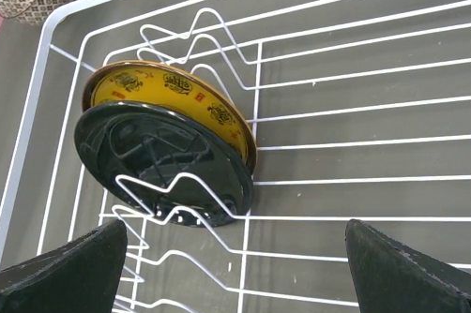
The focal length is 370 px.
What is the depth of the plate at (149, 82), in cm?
27.3
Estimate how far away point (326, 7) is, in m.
0.354
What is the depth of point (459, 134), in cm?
27.5
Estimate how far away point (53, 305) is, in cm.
9.1
